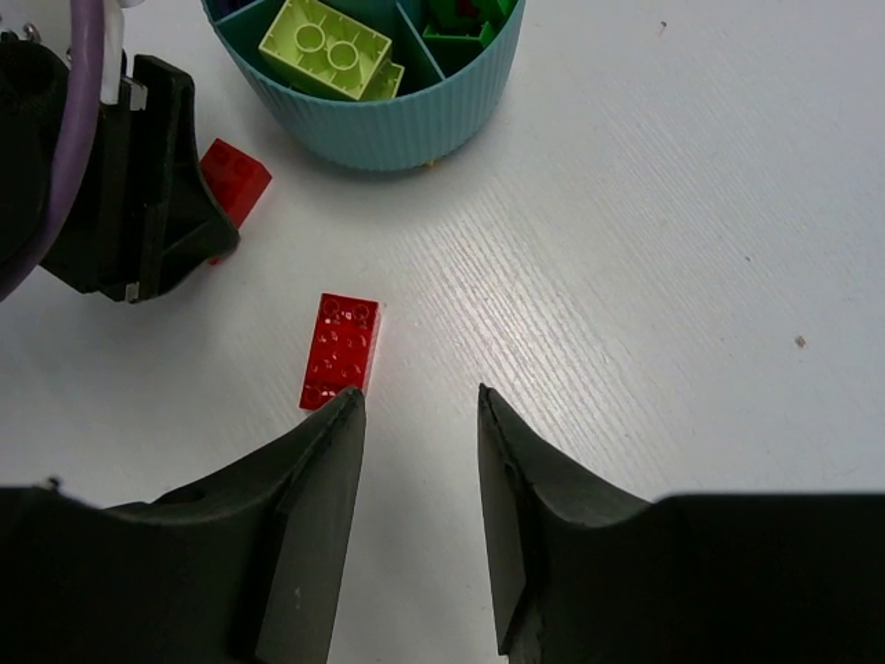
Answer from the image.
Question: How far away along the pointing direction is the round teal bowl at (404, 132) from the gripper fingertips?
Answer: Approx. 153 millimetres.

Question: Sideways distance, fingertips to the round teal bowl at (404, 132)?
Answer: 13 millimetres to the left.

